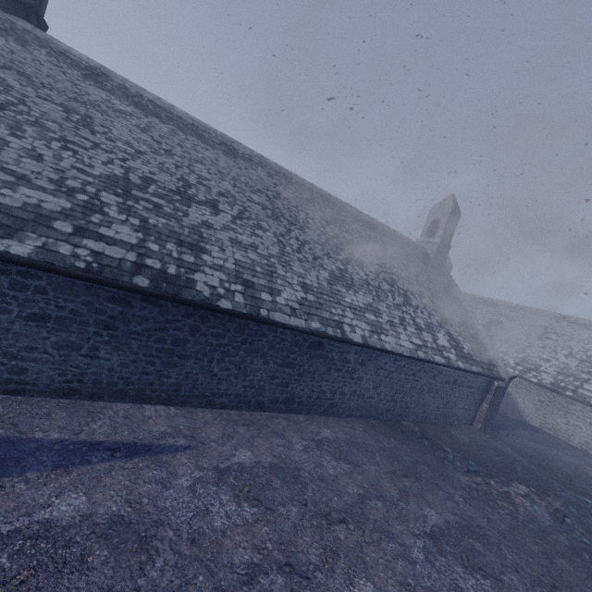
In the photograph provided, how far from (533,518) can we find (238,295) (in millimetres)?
10606

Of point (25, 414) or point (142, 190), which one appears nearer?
point (25, 414)

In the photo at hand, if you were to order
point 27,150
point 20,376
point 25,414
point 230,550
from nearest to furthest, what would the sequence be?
point 230,550 → point 25,414 → point 20,376 → point 27,150

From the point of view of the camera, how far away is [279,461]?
7.09 metres

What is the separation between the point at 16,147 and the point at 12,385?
5426 mm

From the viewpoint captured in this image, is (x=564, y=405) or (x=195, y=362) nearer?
(x=195, y=362)

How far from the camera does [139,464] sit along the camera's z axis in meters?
5.53

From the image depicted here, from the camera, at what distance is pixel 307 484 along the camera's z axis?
662 cm

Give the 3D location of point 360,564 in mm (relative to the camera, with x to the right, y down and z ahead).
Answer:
(1101, 4603, 5070)

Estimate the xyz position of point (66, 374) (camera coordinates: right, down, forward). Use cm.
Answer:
(-506, 172, 652)

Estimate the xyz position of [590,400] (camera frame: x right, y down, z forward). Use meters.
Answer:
(19.04, 6.72, 19.12)

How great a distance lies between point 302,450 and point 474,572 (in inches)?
161

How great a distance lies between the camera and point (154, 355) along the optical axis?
730 centimetres

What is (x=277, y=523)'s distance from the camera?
532 cm

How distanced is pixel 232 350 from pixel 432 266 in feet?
50.1

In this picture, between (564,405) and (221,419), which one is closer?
(221,419)

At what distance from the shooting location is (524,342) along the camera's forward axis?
81.9 feet

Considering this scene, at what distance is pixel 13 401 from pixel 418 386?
12913 mm

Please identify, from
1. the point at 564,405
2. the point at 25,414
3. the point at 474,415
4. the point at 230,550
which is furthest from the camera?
the point at 564,405

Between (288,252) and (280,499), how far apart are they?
736 centimetres

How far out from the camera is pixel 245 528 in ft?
16.4

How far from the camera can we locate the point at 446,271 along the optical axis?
1967 centimetres

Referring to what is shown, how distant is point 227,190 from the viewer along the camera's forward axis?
10.8 meters
